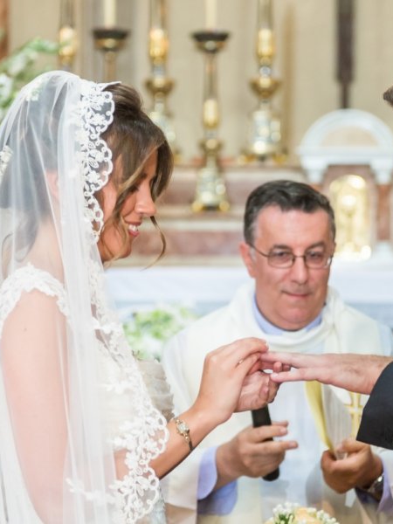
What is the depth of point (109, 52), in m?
8.24
